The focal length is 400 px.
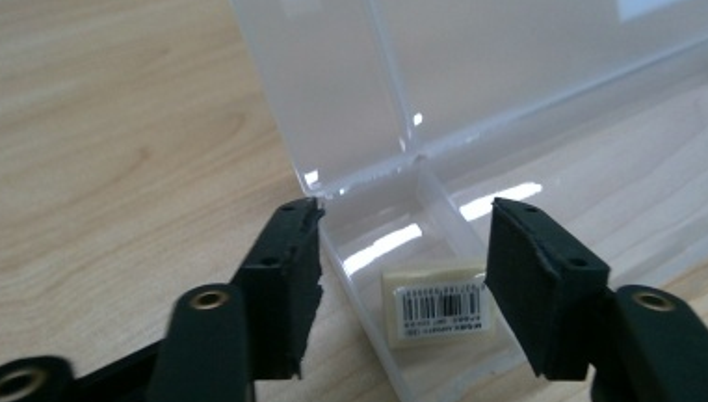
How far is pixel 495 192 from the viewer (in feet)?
0.514

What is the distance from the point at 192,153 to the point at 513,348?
14.3 cm

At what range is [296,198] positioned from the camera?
0.158 meters

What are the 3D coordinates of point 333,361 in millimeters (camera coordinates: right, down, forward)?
(-6, 50, 125)

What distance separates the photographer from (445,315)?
12.1 centimetres

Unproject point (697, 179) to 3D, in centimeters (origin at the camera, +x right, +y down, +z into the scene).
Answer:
(13.9, -0.9, 15.8)

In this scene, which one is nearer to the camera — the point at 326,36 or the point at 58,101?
the point at 326,36

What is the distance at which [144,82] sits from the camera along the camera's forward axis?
196 mm

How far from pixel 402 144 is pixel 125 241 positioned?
10.7cm

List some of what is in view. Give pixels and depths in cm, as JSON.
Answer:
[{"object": "barcoded eraser", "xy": [441, 306], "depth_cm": 12.1}]

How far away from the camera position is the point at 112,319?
134 millimetres

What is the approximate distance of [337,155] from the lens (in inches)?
5.34

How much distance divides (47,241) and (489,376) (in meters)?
0.162

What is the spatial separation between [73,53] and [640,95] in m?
0.278

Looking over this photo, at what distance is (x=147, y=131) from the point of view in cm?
17.9

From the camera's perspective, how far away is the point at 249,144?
0.174m

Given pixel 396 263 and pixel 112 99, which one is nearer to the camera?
pixel 396 263

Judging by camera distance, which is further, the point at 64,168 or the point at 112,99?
the point at 112,99
